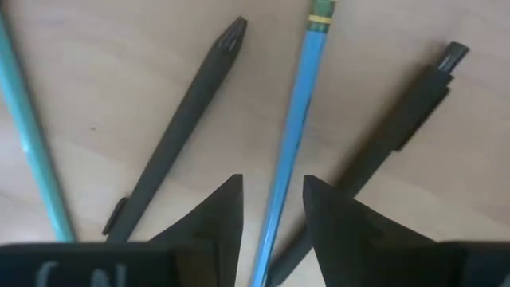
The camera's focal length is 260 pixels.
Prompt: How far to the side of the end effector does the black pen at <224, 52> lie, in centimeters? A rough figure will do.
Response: Left 2 centimeters.

